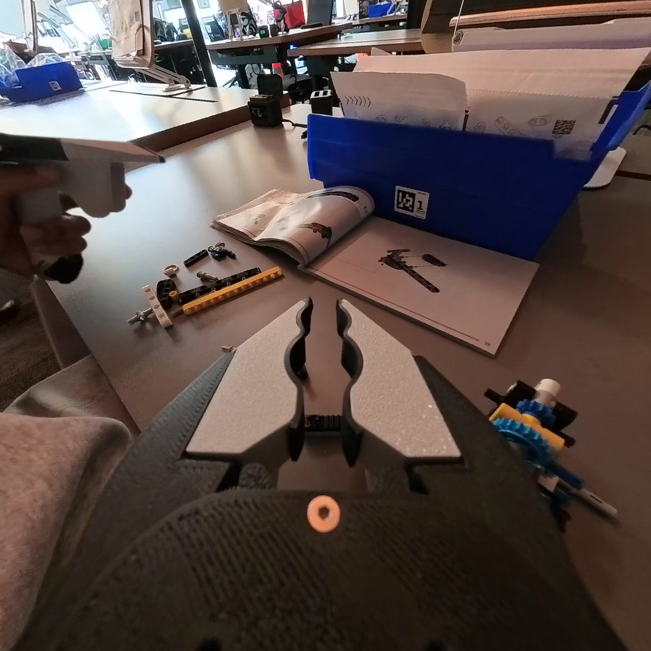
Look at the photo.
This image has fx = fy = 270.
what depth is the spot at pixel <341, 198> at
In m, please. Leave out the unit.
0.317
Distance from camera to the spot at pixel <27, 145>: does it exceed 0.5 meters? Return a boolean.
False
From the camera's point of view, is the spot at pixel <3, 444> or the spot at pixel <241, 404> farther away?
spot at pixel <3, 444>
What distance separates the spot at pixel <629, 62> from the camera, in m? Leave out the unit.
0.158
I'd like the distance from the camera to the spot at pixel <560, 239>. In m, please. Leave out the unit.
0.283
